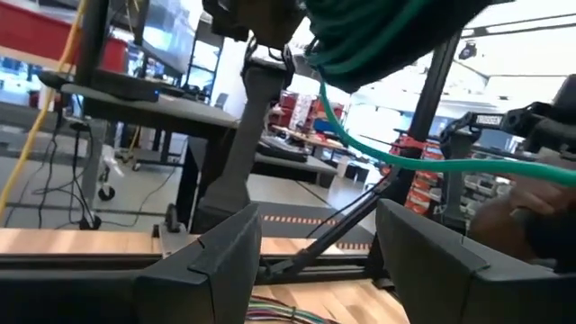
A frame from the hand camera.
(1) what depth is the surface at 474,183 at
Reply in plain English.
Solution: It's about 296.4 centimeters away.
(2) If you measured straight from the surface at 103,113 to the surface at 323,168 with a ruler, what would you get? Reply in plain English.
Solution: ~62.6 centimeters
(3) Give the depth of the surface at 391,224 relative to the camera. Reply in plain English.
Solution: The camera is 8.9 centimeters from the surface at 391,224.
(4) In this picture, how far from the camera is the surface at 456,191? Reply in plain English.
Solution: 73.6 centimeters or so.
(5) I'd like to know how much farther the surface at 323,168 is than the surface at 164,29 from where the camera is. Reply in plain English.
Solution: The surface at 323,168 is farther by 19.4 centimeters.
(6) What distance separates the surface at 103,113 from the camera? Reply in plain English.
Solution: That's 68.4 centimeters.
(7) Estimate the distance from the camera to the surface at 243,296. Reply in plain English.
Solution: It's about 8.5 centimeters away.
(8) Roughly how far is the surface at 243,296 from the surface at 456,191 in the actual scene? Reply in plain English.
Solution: Close to 78.4 centimeters.
